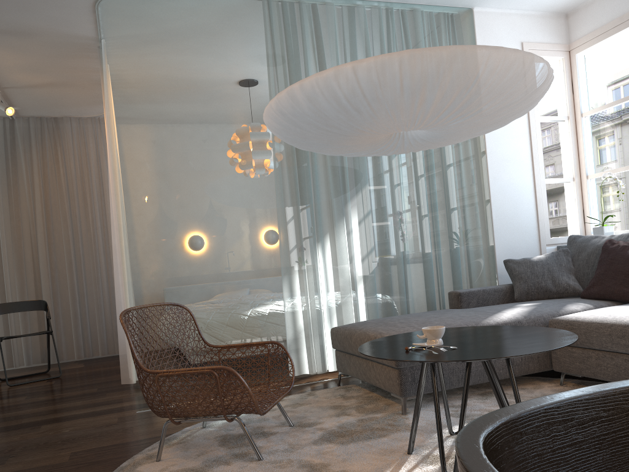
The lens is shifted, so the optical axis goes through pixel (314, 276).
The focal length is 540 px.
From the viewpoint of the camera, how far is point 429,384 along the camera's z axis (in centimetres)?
290

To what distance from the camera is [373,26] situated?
13.5 ft

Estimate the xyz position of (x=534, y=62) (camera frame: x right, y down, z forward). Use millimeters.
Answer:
(935, -913, 2312)

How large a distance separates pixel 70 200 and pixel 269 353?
4290 millimetres

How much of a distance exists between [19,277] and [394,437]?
197 inches

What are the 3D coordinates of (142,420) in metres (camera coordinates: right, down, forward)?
(-1.05, 0.87, 3.30)

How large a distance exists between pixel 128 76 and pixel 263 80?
0.91 m

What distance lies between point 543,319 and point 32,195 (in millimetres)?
5445

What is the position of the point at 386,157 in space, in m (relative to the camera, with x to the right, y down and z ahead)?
(0.55, -0.91, 4.12)

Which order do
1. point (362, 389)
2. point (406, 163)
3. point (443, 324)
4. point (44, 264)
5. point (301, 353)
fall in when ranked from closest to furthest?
point (443, 324)
point (362, 389)
point (301, 353)
point (406, 163)
point (44, 264)

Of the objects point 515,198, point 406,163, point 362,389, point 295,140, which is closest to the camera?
point 295,140

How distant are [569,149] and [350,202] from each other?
20754 millimetres

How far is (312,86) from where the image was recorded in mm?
2329

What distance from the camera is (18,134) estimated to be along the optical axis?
594cm

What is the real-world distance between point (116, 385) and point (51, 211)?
2.57 m

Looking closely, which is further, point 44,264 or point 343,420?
point 44,264

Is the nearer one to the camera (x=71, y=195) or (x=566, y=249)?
(x=566, y=249)

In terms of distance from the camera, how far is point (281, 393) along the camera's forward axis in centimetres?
278

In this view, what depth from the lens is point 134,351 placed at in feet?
7.86

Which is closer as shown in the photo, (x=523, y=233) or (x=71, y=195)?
(x=523, y=233)

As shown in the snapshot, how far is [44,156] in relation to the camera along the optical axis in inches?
237

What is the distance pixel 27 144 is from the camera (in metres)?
6.03

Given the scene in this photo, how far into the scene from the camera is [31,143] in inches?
236
